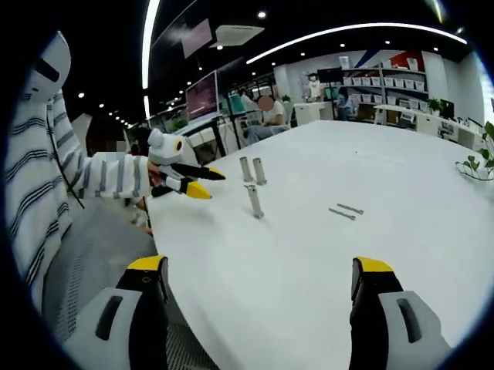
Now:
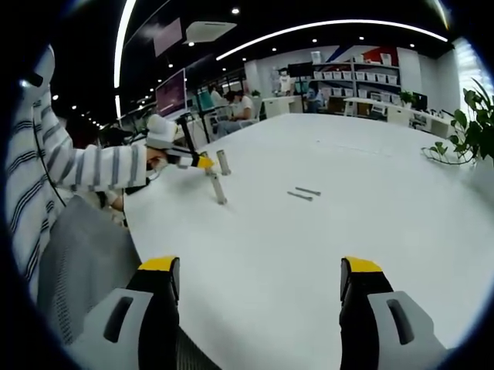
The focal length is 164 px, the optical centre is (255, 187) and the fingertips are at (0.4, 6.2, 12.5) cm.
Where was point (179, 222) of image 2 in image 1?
[210, 234]
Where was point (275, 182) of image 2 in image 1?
[314, 195]
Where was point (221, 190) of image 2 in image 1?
[258, 202]
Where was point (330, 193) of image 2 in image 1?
[371, 210]
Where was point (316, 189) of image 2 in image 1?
[359, 207]
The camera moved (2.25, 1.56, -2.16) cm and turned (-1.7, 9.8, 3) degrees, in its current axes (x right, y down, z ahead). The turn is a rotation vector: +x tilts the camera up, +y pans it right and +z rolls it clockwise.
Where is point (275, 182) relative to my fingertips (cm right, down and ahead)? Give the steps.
Match in image 1: (314, 195)
Lens distortion: too large to triangulate
Depth by eye ≈ 35.0 cm
Right of the camera ≈ 4.5 cm
Down from the camera ≈ -1.1 cm
From the fingertips = (right, down, depth) − fingertips = (4.5, -1.1, 35.0) − (0.4, 6.2, 12.5) = (4.1, -7.3, 22.5) cm
Between the fingers? no
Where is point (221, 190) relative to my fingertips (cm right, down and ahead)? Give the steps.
Match in image 1: (258, 202)
Lens distortion: small
With the camera's turn undone = (258, 202) rotated by (1.7, -9.8, -3) degrees = (230, 198)
Shift in x = 230 − 221 = 9 px, too small to triangulate
Depth by eye ≈ 30.4 cm
Right of the camera = (x − centre x) × depth / focal length = (221 − 255) × 30.4 / 164 = -6.3 cm
Down from the camera = (y − centre y) × depth / focal length = (190 − 187) × 30.4 / 164 = 0.6 cm
From the fingertips = (right, down, depth) − fingertips = (-6.3, 0.6, 30.4) − (0.4, 6.2, 12.5) = (-6.7, -5.6, 17.9) cm
Between the fingers? no
